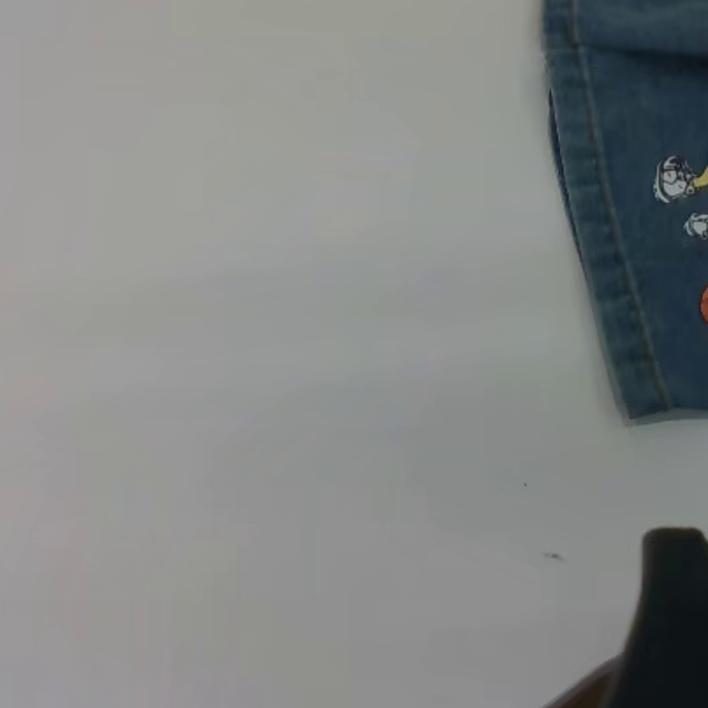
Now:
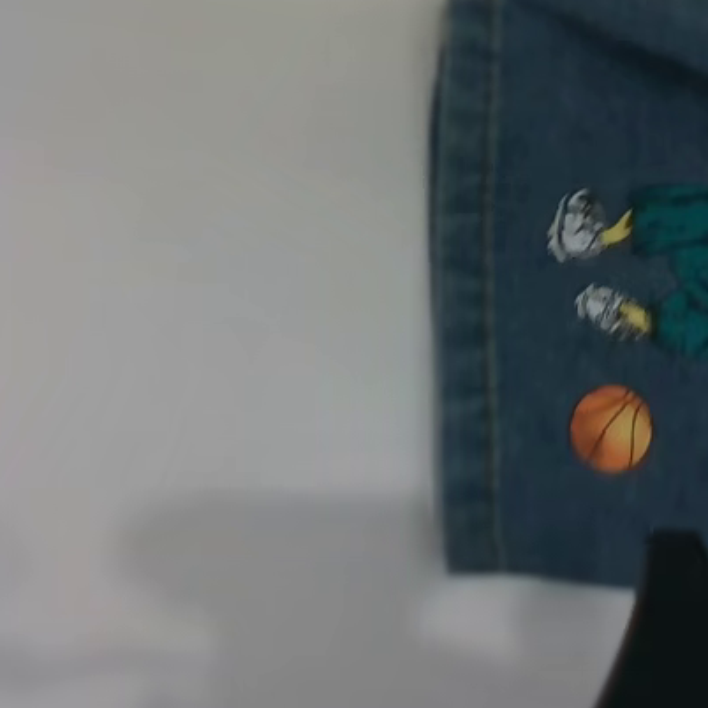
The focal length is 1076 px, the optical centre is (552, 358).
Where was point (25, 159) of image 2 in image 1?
[285, 216]
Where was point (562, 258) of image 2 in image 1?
[667, 200]
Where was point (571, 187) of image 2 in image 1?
[663, 155]
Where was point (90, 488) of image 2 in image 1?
[361, 408]
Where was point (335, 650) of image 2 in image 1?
[556, 489]
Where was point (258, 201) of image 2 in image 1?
[442, 211]
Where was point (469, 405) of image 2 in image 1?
[618, 302]
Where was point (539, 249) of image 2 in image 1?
[649, 198]
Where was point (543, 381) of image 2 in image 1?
[671, 281]
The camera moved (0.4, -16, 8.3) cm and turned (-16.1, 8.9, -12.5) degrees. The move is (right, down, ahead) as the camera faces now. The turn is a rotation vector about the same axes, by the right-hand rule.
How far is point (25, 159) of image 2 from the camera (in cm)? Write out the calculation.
Match in image 1: (285, 216)
Lens distortion: too large to triangulate
Estimated depth ≈ 33.5 cm
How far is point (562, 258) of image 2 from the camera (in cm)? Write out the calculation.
Match in image 1: (667, 200)
Lens distortion: small
Corrected for the turn = (667, 200) rotated by (16.1, -8.9, 12.5) degrees = (571, -114)
Shift in y = -114 - 258 = -372 px
Pixels from centre = -114 - 358 = -472 px
Depth = (focal length × move down - pixels from centre × move ahead) / shift = (1076 × (-16) - (-472) × 8.3) / (-372) = (-17216 - (-3917.6)) / (-372) = -13298.4 / (-372) = 35.7 cm
